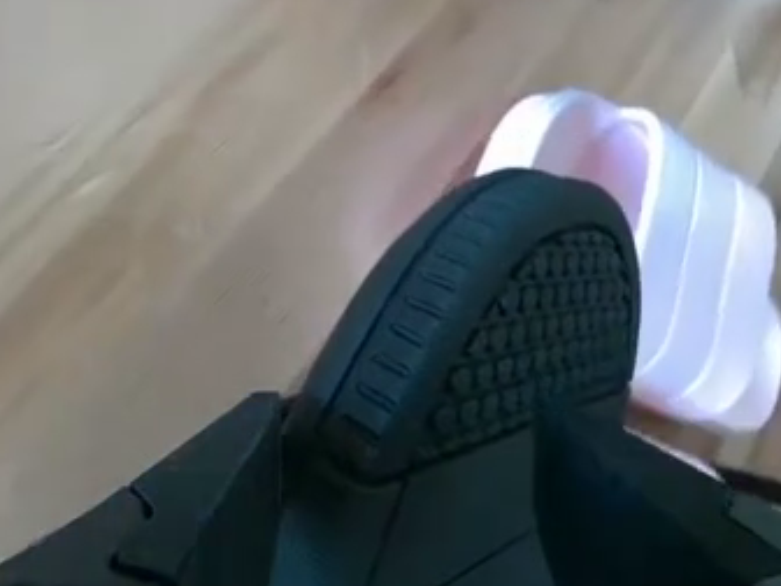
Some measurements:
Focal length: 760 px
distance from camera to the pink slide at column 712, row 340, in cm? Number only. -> 27.1
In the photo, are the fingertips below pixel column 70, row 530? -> no
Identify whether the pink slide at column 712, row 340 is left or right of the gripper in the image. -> right
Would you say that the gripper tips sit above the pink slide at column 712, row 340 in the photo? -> no
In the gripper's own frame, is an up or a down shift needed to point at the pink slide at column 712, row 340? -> down
